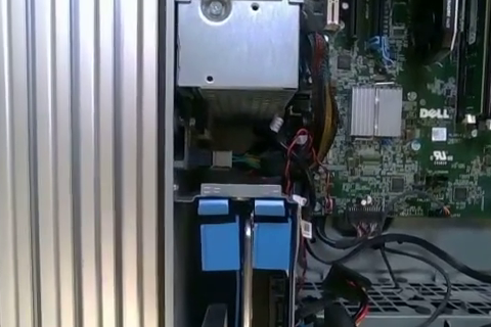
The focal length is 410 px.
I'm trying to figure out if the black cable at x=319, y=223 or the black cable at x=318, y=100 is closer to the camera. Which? Of the black cable at x=319, y=223 and the black cable at x=318, y=100, nearest the camera position is the black cable at x=318, y=100.
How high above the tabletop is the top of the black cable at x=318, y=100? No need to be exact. The top of the black cable at x=318, y=100 is 9 cm above the tabletop.
